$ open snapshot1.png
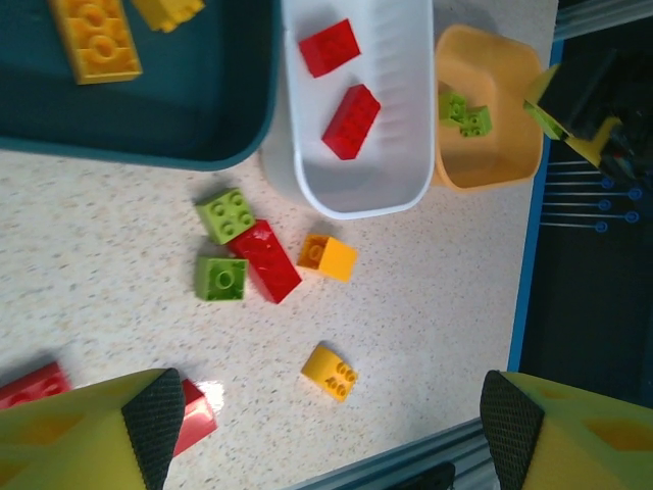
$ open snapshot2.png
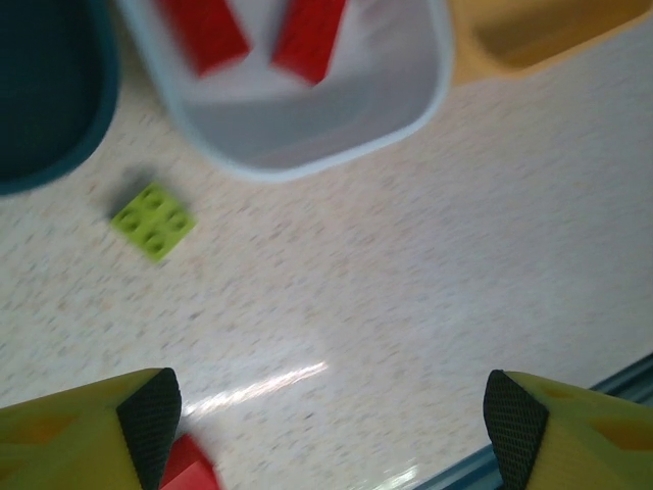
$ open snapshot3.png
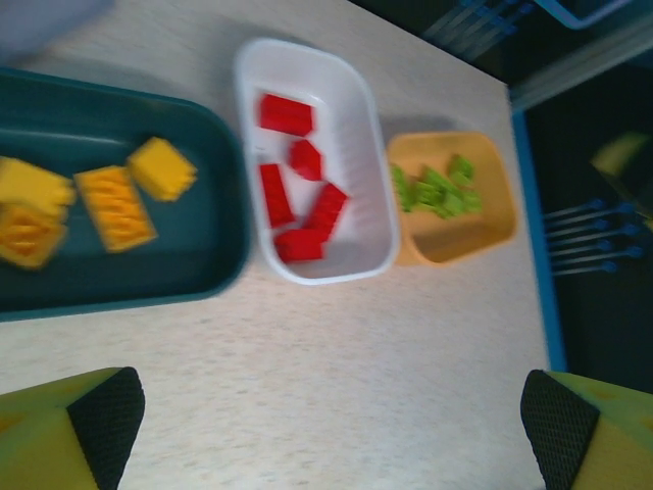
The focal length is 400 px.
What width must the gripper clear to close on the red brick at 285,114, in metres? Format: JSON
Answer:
{"estimate_m": 0.036}
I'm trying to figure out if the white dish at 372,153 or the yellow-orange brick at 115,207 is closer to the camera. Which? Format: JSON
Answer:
{"estimate": "yellow-orange brick"}
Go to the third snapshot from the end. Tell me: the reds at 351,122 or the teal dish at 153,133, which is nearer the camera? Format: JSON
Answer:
{"estimate": "teal dish"}
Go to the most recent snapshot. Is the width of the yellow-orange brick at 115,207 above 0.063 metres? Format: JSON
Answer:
{"estimate": false}
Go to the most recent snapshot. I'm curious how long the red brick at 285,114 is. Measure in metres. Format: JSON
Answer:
{"estimate_m": 0.063}
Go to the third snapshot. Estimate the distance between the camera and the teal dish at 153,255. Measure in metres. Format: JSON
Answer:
{"estimate_m": 0.346}
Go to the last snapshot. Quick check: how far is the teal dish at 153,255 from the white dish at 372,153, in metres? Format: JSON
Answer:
{"estimate_m": 0.253}
